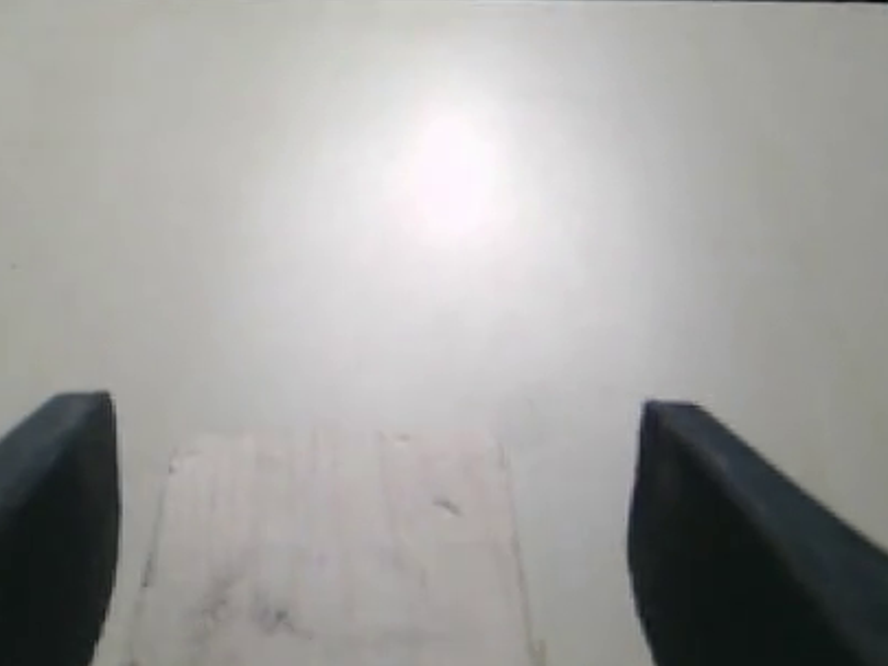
How far apart sideways are the gripper tips and the small pale wooden cube, and in what direction?

Left by 0.6 cm.

Estimate the distance from the camera to the small pale wooden cube.

10.3 cm.

